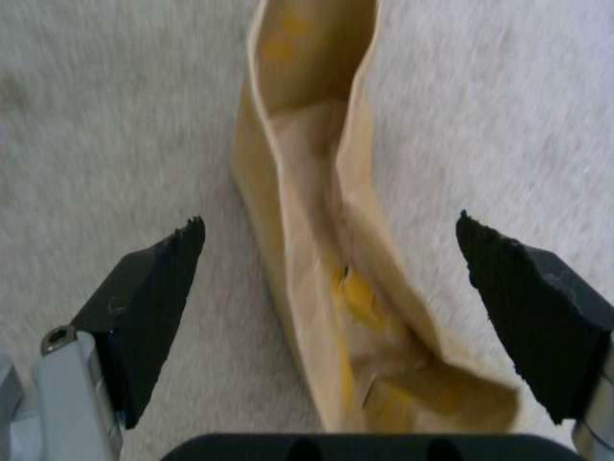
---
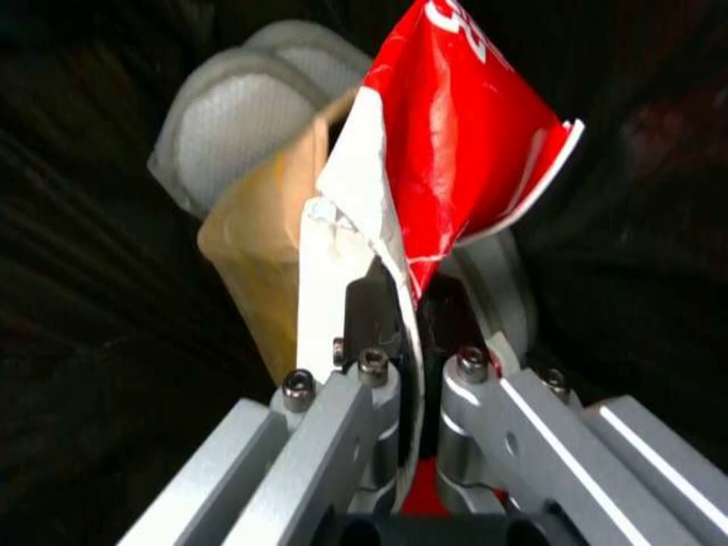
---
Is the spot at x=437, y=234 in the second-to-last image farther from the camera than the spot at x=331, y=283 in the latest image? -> yep
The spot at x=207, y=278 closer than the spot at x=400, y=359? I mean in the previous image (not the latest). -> yep
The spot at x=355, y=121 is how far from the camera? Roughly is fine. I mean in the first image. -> 142 mm
